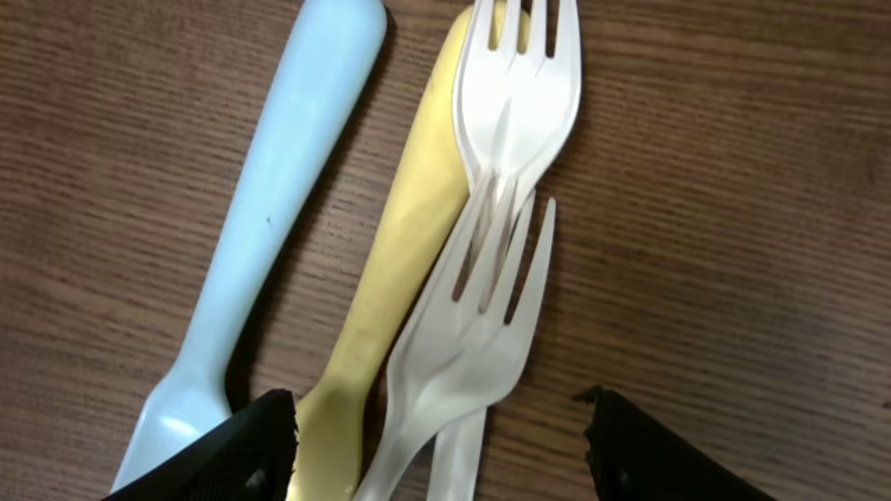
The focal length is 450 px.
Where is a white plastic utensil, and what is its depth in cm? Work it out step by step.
Location: (460, 355)
Edges: (406, 326), (516, 381)
Apparent size = √((516 − 406)² + (381 − 326)²) = 123 px
Real size ≈ 3.0 cm
Depth = focal length × real size ÷ apparent size = 450 × 3.0 ÷ 123 = 11.0 cm
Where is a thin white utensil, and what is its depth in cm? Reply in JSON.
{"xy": [518, 89], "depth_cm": 10.3}
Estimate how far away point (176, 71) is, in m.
0.120
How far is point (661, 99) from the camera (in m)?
0.112
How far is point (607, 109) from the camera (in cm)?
11.3
